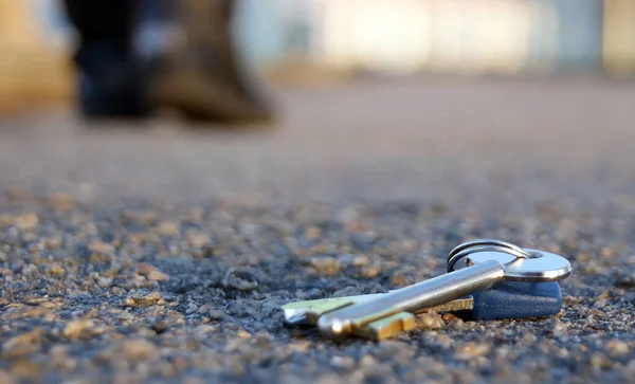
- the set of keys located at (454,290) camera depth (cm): 28.1
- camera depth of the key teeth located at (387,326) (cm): 27.1
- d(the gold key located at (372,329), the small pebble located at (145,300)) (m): 0.070
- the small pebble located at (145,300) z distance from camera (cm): 31.1
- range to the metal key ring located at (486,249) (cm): 29.9
